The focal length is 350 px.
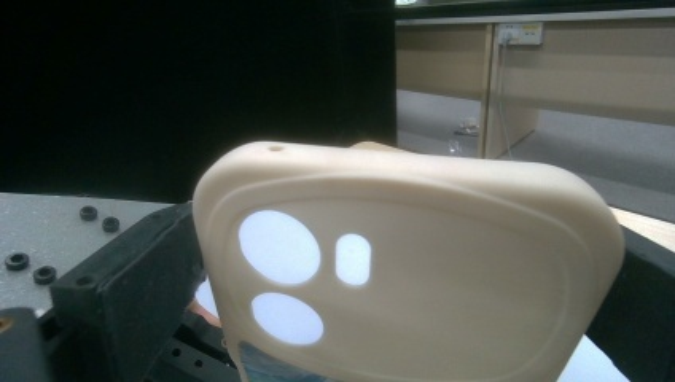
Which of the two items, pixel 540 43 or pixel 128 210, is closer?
pixel 128 210

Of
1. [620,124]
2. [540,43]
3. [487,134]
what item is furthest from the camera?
[620,124]

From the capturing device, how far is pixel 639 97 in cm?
124.7

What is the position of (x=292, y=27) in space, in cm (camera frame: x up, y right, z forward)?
(60.9, -16.9, 128.7)

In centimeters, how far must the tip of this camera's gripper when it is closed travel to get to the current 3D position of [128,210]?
7.3

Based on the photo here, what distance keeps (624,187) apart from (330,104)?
52.11 inches

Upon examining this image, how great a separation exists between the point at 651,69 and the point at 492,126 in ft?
2.013

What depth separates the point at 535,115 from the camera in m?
2.017

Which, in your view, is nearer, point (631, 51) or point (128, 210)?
point (128, 210)

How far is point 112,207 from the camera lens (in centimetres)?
10.4

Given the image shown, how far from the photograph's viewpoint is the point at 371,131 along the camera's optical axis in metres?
1.555

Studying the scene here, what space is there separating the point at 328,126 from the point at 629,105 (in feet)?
3.815

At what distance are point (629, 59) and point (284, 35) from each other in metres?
1.235

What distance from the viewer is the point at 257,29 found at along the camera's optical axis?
1.170 meters

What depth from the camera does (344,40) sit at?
1.431 m

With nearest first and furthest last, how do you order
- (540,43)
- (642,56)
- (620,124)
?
(642,56) < (540,43) < (620,124)

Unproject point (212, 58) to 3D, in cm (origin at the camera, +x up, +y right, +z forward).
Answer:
(40.0, -37.6, 103.7)

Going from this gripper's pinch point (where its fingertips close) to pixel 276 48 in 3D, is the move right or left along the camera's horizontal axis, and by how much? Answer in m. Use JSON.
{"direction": "left", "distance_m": 0.230}

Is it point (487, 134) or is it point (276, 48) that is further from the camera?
point (487, 134)

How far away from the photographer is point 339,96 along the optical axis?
1.571 metres

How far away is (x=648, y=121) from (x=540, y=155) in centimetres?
54.5

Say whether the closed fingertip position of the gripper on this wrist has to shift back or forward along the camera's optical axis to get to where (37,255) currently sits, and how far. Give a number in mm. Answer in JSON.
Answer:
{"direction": "back", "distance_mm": 26}

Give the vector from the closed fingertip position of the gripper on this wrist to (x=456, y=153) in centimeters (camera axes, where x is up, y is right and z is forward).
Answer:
(21.5, 65.0, 180.9)

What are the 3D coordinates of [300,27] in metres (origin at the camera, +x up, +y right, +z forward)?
(0.624, -0.143, 1.317)

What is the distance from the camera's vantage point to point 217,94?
1054 mm

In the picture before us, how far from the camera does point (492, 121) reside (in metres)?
1.685

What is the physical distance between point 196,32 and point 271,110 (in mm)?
361
